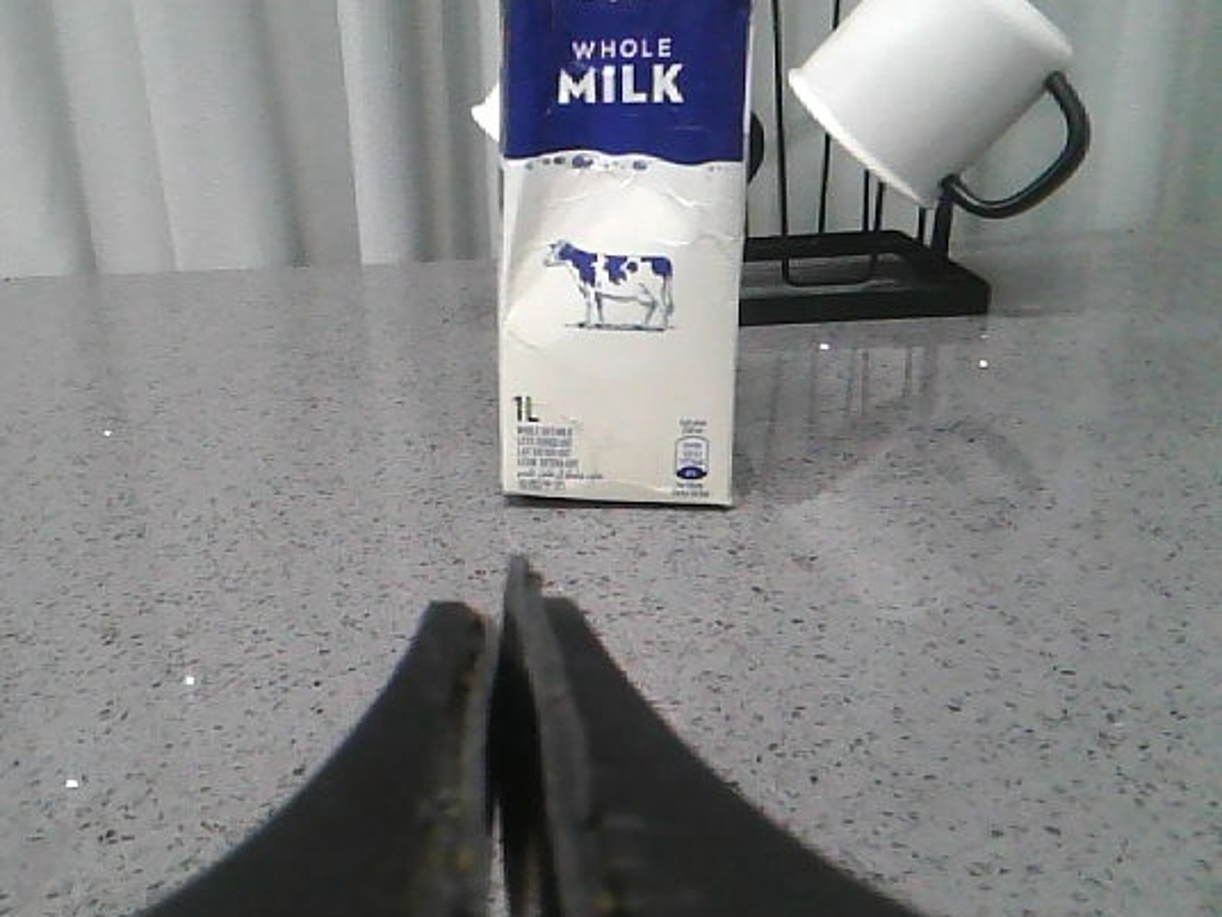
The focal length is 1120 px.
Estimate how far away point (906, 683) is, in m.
0.275
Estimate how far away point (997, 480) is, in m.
0.378
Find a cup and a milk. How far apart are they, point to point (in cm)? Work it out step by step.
Cup: pixel (940, 58), depth ≈ 47.6 cm
Milk: pixel (625, 14), depth ≈ 31.3 cm
Difference in the image plane ≈ 15.6 cm
Depth difference = 47.6 - 31.3 = 16.3 cm
Distance = sqrt(difference in the image plane^2 + depth difference^2) = sqrt(15.6^2 + 16.3^2) = 22.6 cm
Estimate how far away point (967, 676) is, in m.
0.276
